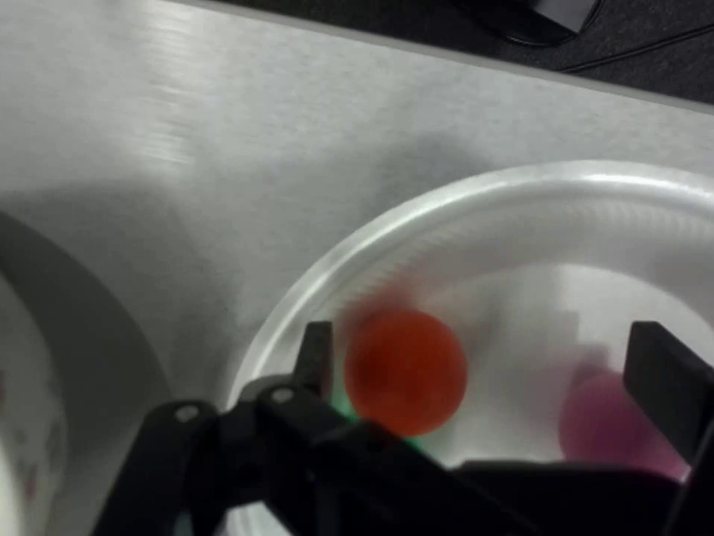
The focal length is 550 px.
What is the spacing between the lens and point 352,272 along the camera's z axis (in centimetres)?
17.5

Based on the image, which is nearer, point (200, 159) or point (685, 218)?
point (685, 218)

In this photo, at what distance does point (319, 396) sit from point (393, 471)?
0.04m

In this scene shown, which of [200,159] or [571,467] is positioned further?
[200,159]

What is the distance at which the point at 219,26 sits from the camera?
0.18 m

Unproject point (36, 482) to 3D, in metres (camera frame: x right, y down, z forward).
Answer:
(-0.086, 0.058, 0.150)

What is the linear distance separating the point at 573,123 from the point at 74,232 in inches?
7.05

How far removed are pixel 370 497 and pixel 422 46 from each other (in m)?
0.15

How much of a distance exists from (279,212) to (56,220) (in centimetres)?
8.0

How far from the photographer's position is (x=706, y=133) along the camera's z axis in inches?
7.12

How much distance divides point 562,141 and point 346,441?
0.448 feet

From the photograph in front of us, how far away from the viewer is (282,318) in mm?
178

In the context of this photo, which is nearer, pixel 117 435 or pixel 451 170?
pixel 451 170

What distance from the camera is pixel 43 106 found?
0.615 ft

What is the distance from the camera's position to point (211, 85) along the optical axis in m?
0.18

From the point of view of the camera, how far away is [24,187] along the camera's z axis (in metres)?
0.20

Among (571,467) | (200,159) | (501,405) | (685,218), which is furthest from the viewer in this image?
(501,405)

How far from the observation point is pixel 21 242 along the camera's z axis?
0.660 ft

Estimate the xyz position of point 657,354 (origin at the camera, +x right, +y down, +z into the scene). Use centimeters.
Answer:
(7.8, 2.2, 13.9)

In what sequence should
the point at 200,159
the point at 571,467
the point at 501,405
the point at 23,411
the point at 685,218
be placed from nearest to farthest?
the point at 571,467
the point at 23,411
the point at 685,218
the point at 200,159
the point at 501,405

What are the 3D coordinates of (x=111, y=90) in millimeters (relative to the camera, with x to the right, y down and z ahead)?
(-82, -59, 185)

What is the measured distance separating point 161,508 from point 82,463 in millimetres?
170

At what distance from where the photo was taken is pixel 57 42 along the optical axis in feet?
0.60
